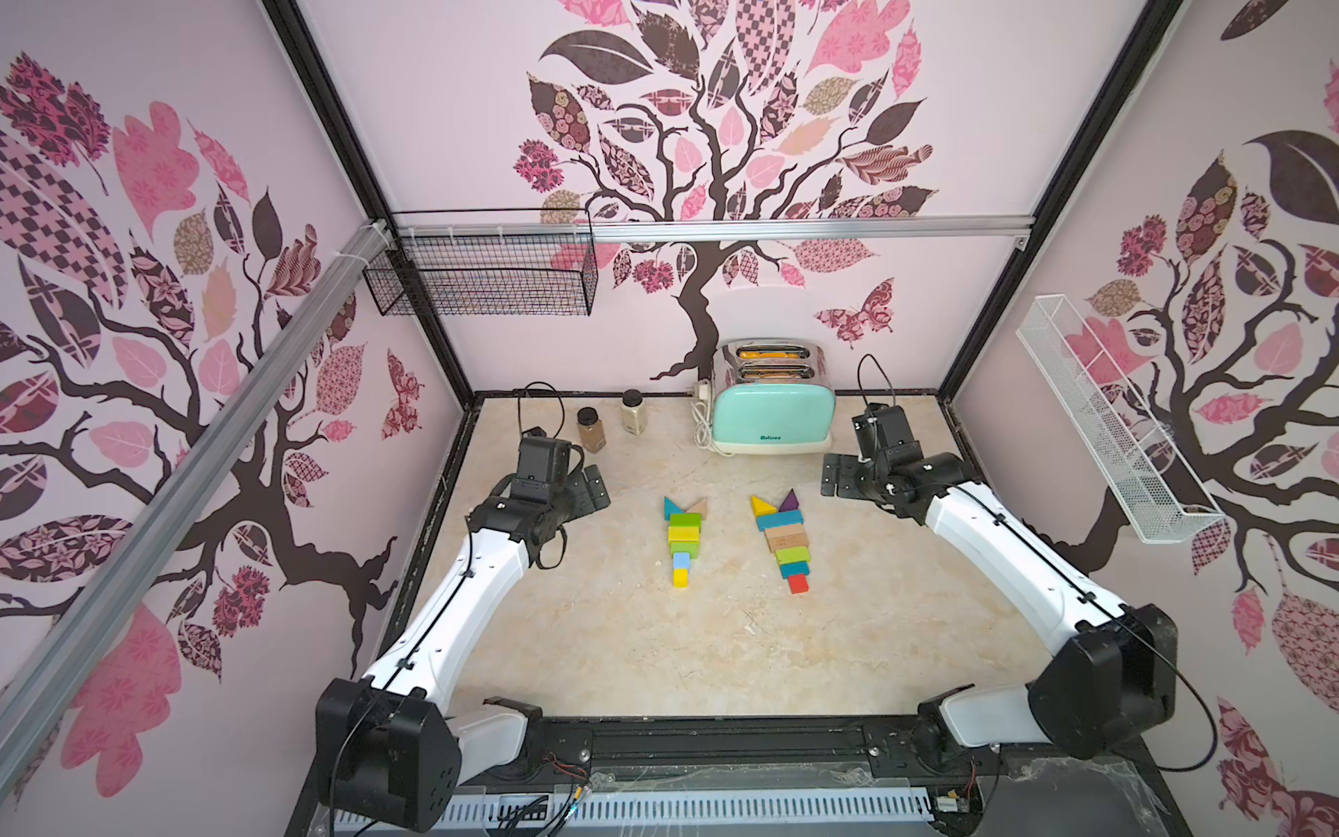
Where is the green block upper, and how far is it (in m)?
(678, 521), 1.017 m
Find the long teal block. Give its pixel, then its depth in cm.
(795, 517), 101.6 cm
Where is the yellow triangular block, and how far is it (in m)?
(758, 507), 1.008 m
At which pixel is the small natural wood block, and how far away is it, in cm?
(700, 507), 102.0 cm
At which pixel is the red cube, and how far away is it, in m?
(798, 584), 0.927 m
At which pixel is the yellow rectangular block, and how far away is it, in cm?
(675, 535), 96.9 cm
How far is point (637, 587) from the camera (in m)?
0.928
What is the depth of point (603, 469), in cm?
112.0
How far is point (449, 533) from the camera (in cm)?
101.5
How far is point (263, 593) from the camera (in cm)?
67.7
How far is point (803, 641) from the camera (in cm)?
86.6
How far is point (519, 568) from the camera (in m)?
0.546
